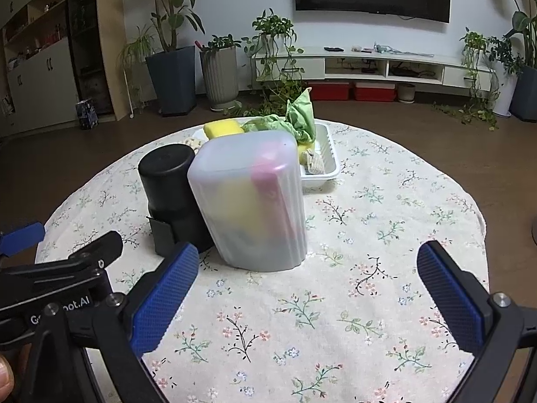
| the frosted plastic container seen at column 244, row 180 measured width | 3.9 in |
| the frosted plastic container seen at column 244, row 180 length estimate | 5.8 in |
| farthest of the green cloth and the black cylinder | the green cloth |
